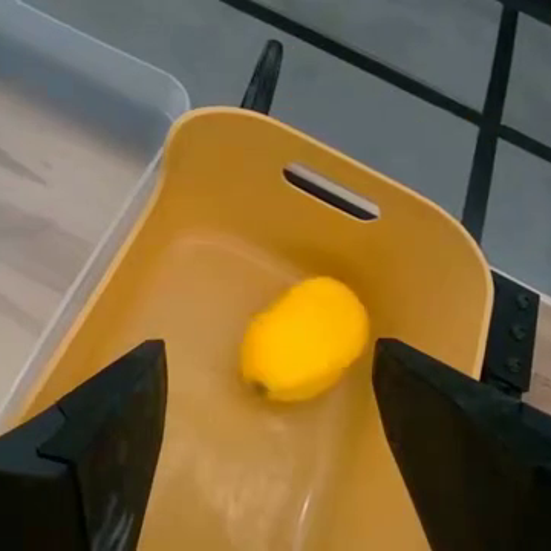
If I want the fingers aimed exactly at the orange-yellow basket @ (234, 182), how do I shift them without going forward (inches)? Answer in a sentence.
To line the gripper up with the orange-yellow basket, it should move 0.3 inches left and 0.6 inches up.
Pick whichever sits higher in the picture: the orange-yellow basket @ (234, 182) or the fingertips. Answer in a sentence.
In the picture, the orange-yellow basket @ (234, 182) appears higher than the fingertips.
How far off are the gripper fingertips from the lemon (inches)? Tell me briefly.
Straight-line range from the fingertips to the lemon: 4.1 inches.
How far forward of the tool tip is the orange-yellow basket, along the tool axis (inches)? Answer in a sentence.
In the gripper's forward direction, the gap from the tips to the orange-yellow basket measures 5.4 inches.
